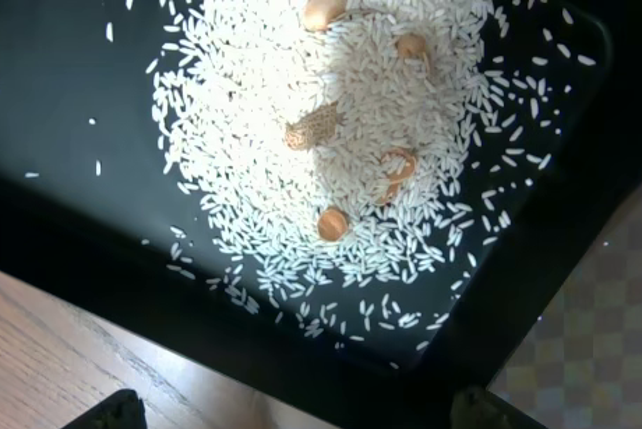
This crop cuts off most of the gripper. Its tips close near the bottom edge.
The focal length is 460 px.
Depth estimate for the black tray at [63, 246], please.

19.7 centimeters.

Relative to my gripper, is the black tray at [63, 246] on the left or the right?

Hmm, left.

